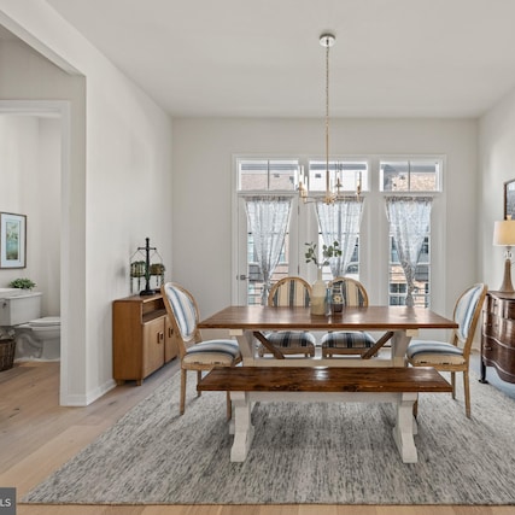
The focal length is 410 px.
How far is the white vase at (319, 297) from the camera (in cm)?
320.9
